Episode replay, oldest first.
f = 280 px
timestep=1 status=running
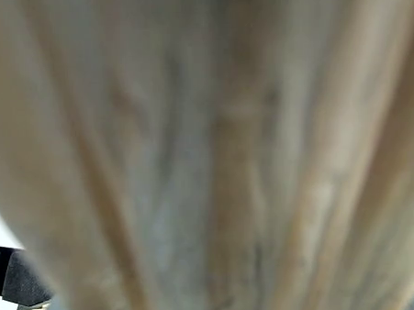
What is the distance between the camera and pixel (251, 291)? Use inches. Approximately 2.9 inches
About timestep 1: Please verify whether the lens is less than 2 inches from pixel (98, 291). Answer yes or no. No
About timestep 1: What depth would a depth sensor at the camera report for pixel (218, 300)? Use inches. Approximately 2.9 inches
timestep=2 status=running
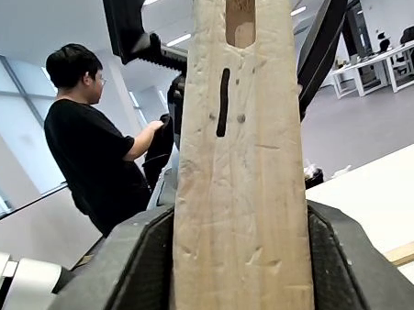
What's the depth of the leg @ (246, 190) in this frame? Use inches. Approximately 3.0 inches
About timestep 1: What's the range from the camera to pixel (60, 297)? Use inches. Approximately 2.7 inches
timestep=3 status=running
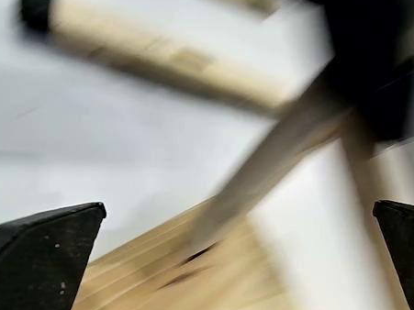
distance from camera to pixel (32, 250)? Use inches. Approximately 2.7 inches
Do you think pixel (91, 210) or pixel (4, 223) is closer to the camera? Pixel (4, 223)
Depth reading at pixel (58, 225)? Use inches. Approximately 3.3 inches
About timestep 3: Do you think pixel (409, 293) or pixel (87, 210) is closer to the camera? Pixel (409, 293)
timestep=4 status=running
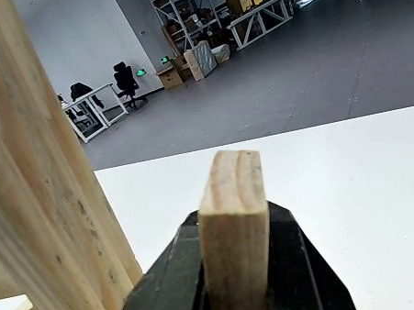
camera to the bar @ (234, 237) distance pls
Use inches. Approximately 2.1 inches
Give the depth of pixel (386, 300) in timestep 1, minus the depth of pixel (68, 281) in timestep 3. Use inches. -0.9 inches
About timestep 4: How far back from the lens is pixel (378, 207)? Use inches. Approximately 8.7 inches
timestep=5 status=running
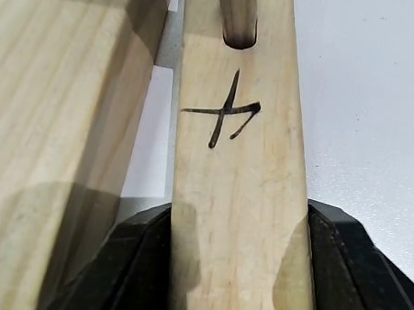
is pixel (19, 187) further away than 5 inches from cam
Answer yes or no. No
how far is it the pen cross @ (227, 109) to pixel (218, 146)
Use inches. Approximately 0.6 inches
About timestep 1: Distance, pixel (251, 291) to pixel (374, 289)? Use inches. Approximately 1.3 inches
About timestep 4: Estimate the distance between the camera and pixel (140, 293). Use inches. Approximately 2.3 inches
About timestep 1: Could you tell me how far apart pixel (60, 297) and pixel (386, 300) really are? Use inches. Approximately 3.0 inches
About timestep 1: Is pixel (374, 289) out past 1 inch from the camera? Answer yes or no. Yes
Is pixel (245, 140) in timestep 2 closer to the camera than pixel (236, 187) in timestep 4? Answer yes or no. No
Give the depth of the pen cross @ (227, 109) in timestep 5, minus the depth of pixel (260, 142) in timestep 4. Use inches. -13.1 inches
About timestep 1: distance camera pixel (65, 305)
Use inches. Approximately 2.4 inches
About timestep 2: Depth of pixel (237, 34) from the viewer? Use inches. Approximately 4.2 inches
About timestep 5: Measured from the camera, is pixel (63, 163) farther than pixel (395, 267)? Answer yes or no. Yes
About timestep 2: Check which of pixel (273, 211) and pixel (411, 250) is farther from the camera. Pixel (411, 250)
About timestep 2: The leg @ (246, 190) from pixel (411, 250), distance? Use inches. Approximately 16.0 inches
